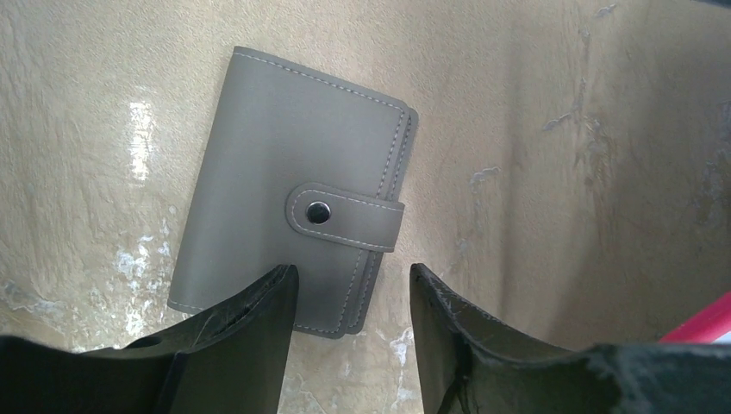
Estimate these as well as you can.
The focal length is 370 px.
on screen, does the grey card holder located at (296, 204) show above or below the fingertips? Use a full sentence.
In the 2D image, the grey card holder located at (296, 204) is above the fingertips.
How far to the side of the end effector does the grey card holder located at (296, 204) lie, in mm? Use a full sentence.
To line the gripper up with the grey card holder, it needs to move 23 millimetres left.
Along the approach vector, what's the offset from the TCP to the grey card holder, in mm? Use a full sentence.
The approach depth from the fingertips to the grey card holder is about 24 millimetres.
